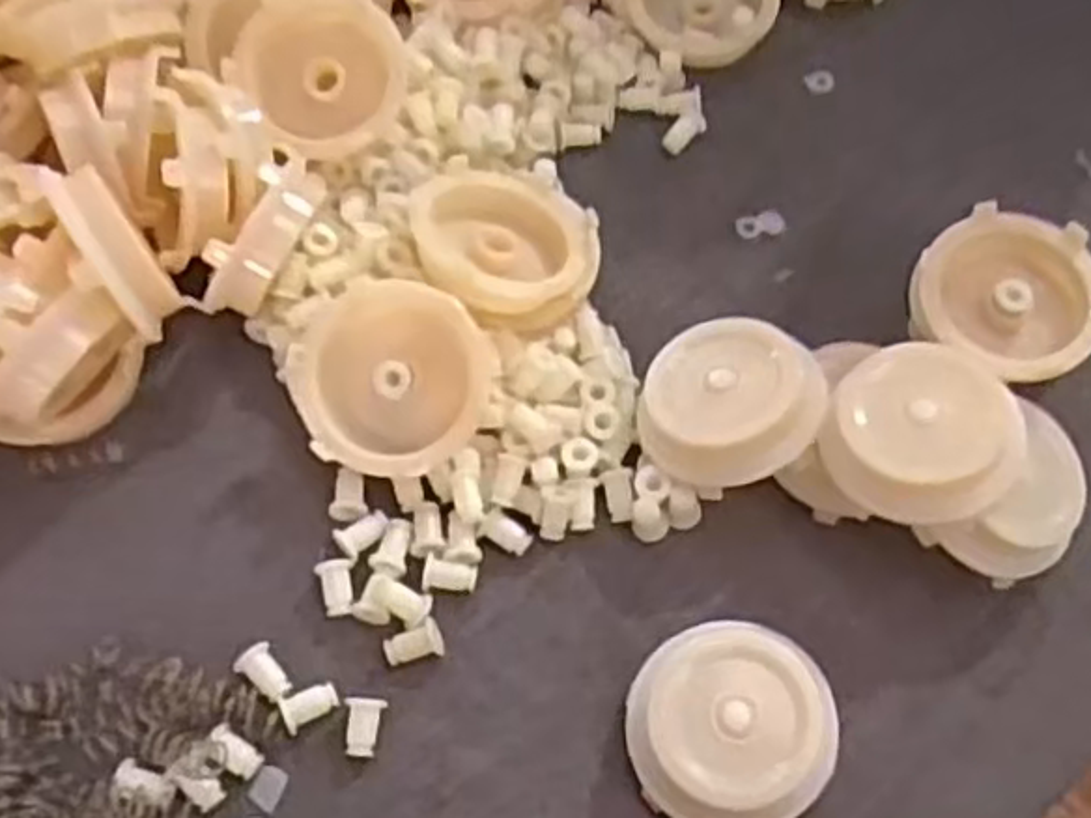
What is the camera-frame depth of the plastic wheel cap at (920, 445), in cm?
33.9
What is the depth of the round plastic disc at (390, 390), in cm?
36.2
